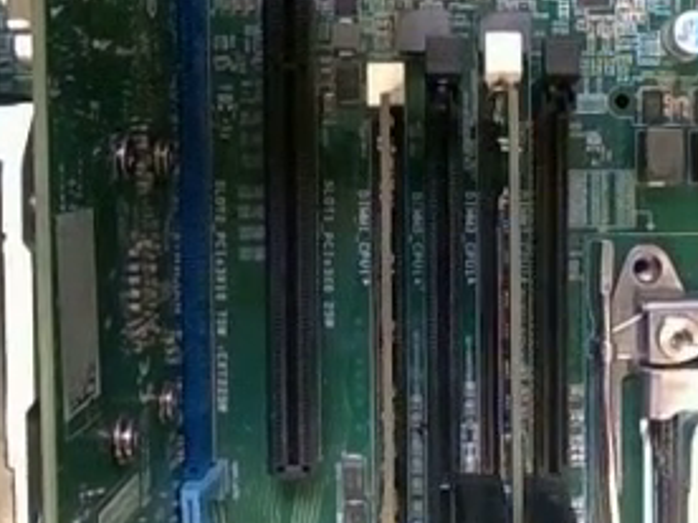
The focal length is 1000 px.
- depth reading for the spot at pixel 562,170 (centimetres): 18
- distance from camera to the spot at pixel 18,175 (centimetres): 12
- less depth (the spot at pixel 653,223 vs the spot at pixel 135,185): spot at pixel 135,185
